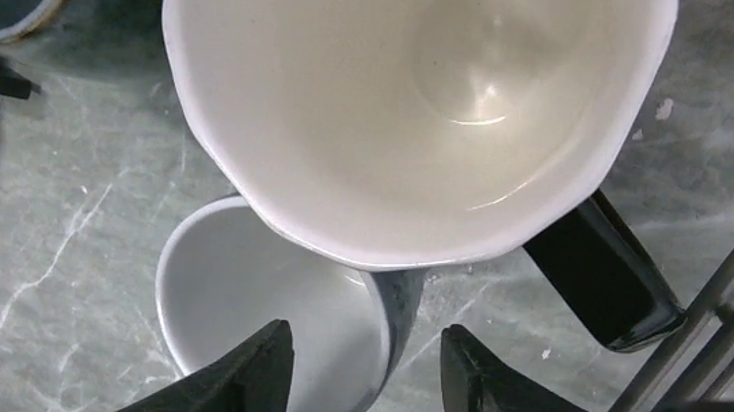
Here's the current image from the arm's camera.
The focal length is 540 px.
Relative to the gripper, the light grey mug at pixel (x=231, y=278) is on the left.
